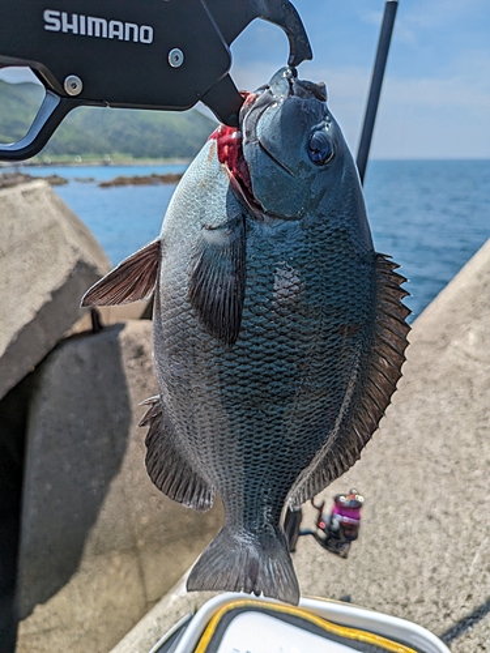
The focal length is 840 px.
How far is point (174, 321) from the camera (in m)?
0.667
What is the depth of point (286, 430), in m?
0.681
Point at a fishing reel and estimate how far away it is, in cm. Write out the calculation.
Location: (329, 524)
Endpoints: (286, 537), (359, 515)
Span in the image = sqrt((359 - 286)^2 + (537 - 515)^2) = 76 px
Real span: about 11.0 cm
Distance = focal length * real span / span in the image = 840 * 11.0 / 76 = 121.6 cm
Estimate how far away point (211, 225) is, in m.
0.638
